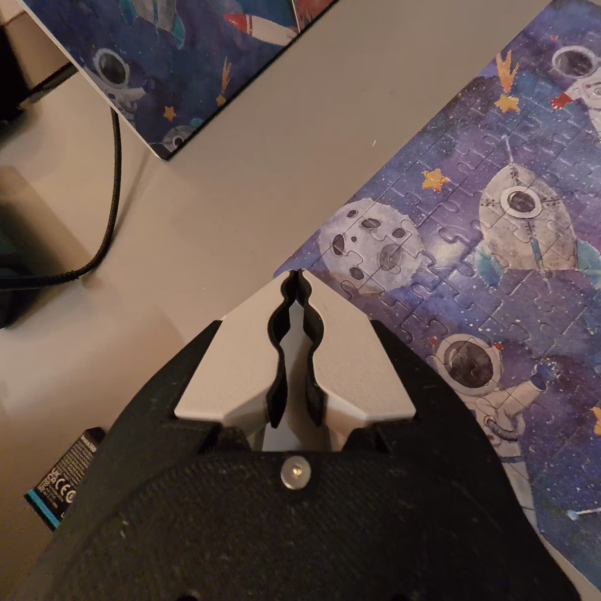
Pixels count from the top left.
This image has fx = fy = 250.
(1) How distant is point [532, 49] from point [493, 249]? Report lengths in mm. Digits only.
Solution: 158
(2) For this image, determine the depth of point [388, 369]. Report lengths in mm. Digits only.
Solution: 77
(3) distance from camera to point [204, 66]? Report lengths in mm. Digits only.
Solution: 170
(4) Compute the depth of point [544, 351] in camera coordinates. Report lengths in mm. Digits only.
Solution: 134
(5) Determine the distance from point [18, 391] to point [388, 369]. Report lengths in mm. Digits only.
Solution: 221
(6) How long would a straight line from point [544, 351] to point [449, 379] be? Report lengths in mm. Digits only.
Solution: 53
